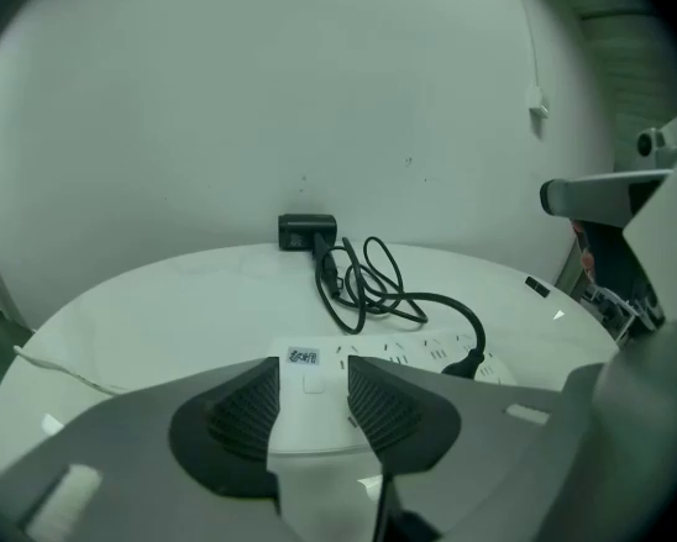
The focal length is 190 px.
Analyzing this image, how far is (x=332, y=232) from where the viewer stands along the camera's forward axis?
37.0 cm

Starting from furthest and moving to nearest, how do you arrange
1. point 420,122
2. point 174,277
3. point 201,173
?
point 420,122 → point 201,173 → point 174,277

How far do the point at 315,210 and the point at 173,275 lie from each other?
313mm

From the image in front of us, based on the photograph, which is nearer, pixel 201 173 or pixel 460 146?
pixel 201 173

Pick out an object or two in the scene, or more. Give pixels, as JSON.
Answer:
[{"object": "plug", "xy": [463, 368]}]

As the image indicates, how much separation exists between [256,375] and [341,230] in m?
0.40

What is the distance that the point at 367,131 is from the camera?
0.34 meters

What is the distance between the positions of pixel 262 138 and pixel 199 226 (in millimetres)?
247

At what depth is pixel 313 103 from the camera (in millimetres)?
294

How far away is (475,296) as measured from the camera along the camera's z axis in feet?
1.02

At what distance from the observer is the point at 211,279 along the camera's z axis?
248 mm

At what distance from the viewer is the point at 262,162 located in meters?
0.33

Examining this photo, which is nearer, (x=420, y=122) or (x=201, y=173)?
(x=201, y=173)

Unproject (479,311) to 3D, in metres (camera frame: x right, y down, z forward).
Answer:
(0.236, 0.068, 0.273)

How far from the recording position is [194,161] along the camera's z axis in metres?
0.29

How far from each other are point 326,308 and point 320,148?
32.4 cm

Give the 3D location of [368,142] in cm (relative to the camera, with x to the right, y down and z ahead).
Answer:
(7.1, -27.9, 35.7)

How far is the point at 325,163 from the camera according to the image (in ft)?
1.19
